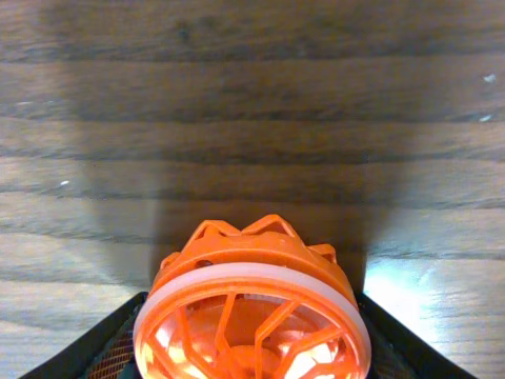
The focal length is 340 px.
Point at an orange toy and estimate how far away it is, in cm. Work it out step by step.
Location: (248, 315)
Edge pixels: (148, 296), (354, 296)
Apparent size = 354 - 148 = 206 px
Actual size ≈ 4.5 cm
Distance = focal length × actual size / apparent size = 340 × 4.5 / 206 = 7.4 cm
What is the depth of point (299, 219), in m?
0.084
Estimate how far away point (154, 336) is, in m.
0.075
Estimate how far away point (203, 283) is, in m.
0.068
